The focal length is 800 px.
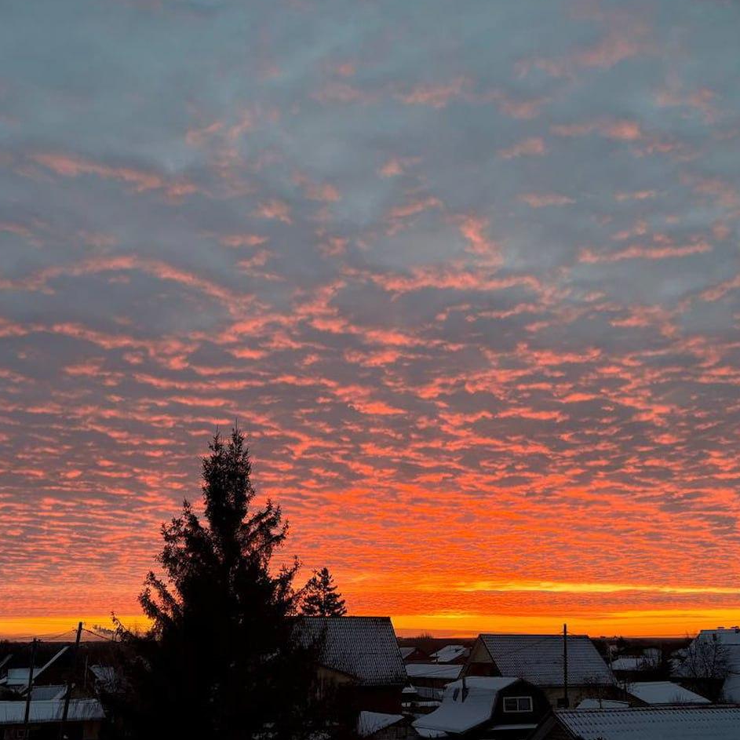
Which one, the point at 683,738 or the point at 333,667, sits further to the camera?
the point at 333,667

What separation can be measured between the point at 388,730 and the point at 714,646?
151ft

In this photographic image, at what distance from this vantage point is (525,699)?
180ft

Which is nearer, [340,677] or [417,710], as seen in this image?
[340,677]

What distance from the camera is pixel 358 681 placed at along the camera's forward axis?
51.3 meters

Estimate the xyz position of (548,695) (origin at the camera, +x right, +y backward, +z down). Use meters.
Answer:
(13.87, -62.64, 25.49)

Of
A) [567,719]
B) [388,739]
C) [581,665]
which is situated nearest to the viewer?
[567,719]

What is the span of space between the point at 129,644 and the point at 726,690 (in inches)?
2712

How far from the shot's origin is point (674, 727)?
2617 centimetres

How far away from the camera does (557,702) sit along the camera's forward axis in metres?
62.5

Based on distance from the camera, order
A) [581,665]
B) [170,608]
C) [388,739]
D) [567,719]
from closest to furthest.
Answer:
1. [170,608]
2. [567,719]
3. [388,739]
4. [581,665]

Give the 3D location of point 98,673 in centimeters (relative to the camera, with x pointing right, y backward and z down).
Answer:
(-2567, -7543, 2883)

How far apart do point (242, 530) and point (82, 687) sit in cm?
6029

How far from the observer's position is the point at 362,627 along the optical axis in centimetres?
5579

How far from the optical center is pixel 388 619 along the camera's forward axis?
186 feet

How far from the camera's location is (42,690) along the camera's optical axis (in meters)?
76.8

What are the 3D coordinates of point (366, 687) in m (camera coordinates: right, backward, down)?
(-0.21, -52.07, 20.68)

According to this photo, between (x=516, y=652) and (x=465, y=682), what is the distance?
8570 millimetres

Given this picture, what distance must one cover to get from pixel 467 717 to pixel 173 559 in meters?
38.4

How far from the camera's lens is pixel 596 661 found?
217 feet

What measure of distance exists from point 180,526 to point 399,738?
35017 millimetres

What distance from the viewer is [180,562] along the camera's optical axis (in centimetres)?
2128
